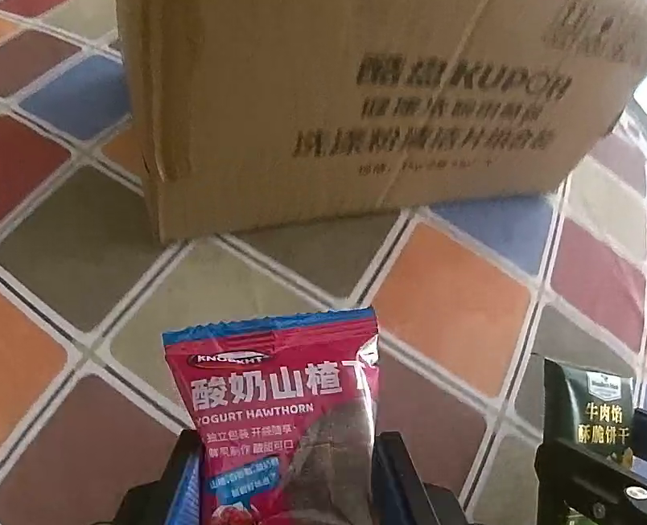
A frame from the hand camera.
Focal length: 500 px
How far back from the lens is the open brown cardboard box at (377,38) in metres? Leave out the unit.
0.142
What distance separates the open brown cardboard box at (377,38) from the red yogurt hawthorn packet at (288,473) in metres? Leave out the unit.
0.126
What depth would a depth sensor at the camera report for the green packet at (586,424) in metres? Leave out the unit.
0.153
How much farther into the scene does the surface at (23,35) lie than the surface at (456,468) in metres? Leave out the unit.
0.105
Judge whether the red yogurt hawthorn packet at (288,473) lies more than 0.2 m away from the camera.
Nope.
